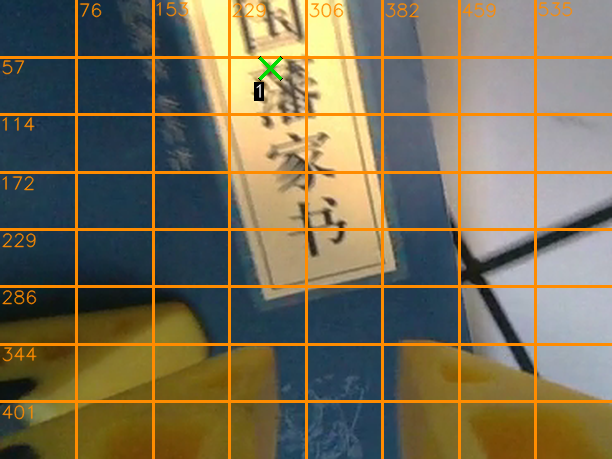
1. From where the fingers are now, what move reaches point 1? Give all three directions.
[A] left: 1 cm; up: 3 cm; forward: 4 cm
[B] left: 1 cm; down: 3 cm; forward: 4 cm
A
